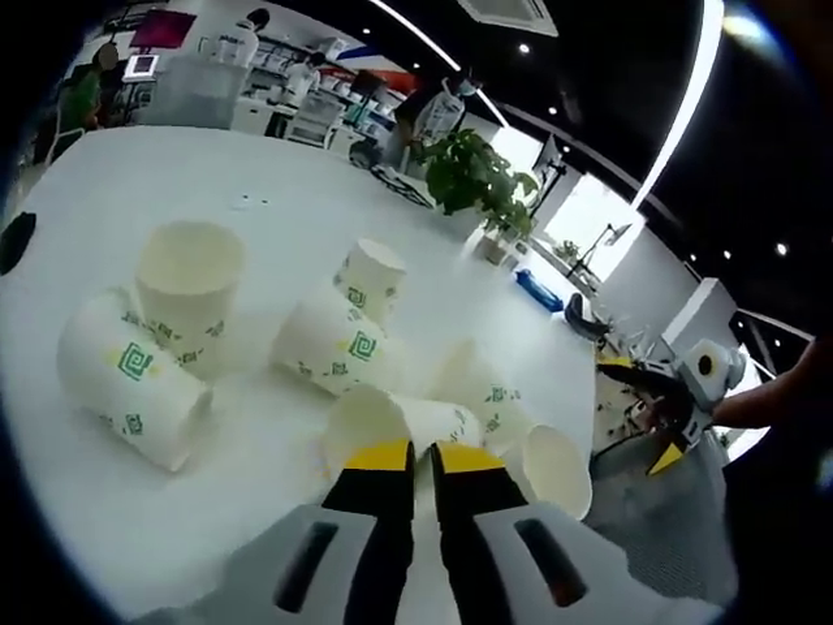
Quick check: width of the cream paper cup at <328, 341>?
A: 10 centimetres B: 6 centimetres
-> B: 6 centimetres
